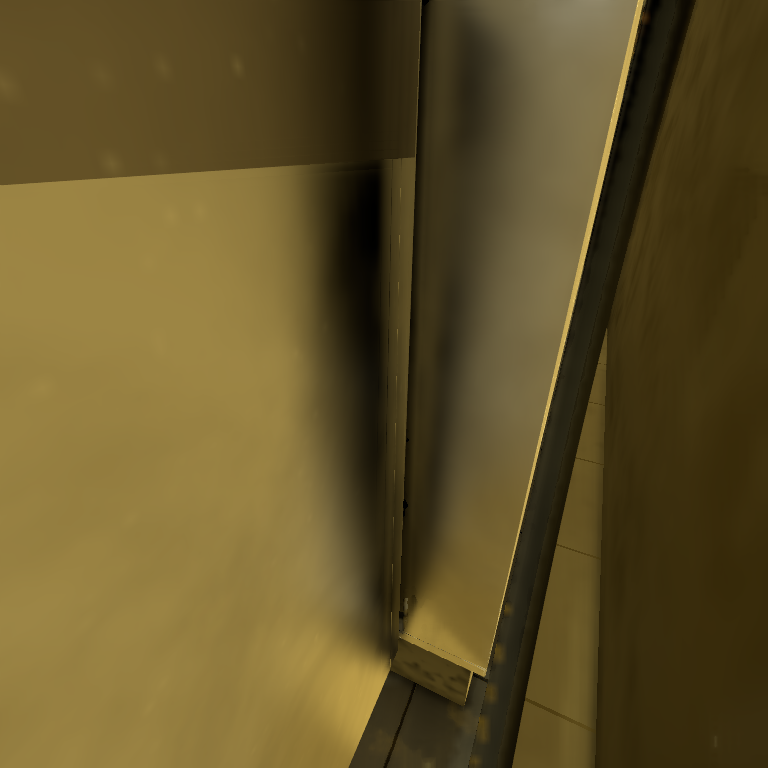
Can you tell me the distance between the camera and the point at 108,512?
5.73 inches

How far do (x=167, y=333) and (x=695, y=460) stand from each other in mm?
553

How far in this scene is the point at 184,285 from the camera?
0.154 m

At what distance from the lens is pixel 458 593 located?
1.750ft

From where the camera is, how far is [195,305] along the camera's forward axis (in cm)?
16.0

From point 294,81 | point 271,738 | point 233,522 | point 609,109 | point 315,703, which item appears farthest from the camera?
point 315,703

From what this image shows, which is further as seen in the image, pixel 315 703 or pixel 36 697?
pixel 315 703

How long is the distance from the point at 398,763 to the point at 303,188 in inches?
29.03

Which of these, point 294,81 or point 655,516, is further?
point 655,516

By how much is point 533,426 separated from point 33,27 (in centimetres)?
37.9

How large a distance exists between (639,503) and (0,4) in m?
0.817

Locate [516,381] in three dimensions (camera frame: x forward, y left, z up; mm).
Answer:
(373, -116, 2)

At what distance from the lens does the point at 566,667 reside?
0.705 m

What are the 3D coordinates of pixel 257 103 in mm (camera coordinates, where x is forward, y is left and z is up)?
(167, 49, 110)

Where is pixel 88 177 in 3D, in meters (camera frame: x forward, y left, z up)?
(0.118, 0.082, 0.057)

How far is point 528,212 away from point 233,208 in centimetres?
22.4

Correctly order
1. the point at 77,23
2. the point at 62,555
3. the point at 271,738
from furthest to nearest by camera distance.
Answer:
1. the point at 271,738
2. the point at 62,555
3. the point at 77,23

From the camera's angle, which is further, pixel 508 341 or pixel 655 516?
pixel 655 516

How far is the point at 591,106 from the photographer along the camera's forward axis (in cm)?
26.8

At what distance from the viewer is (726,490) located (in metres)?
0.389

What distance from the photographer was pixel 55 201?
0.367ft

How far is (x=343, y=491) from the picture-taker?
12.74 inches

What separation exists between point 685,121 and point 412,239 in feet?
4.047
